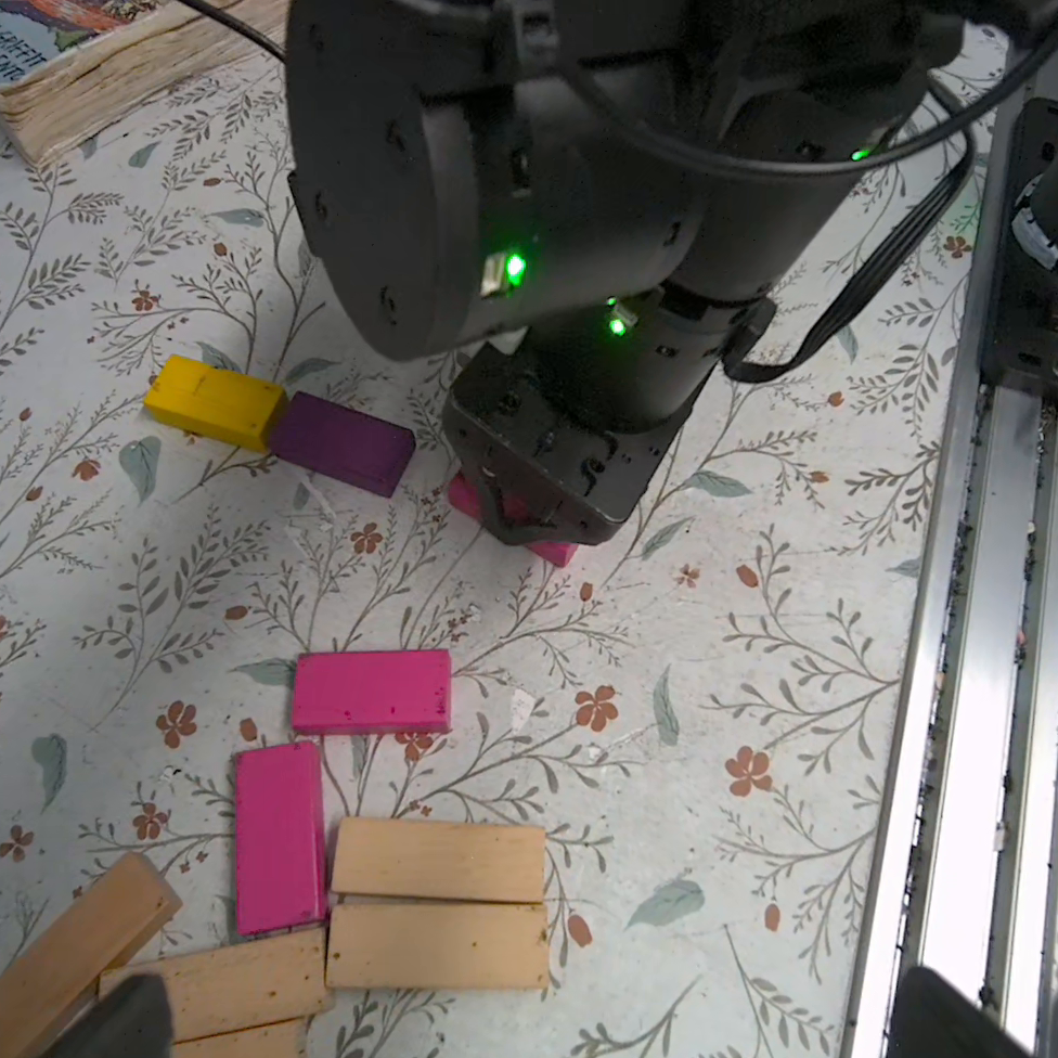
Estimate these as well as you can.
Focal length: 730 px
Please report the distance between the lens and the magenta block @ (353, 692). I need it in m.
0.282
Report the longest visible dimension of the magenta block @ (353, 692). I need it in m.
0.060
Does the magenta block @ (353, 692) fit in 0.042 metres of space side to side?
Yes
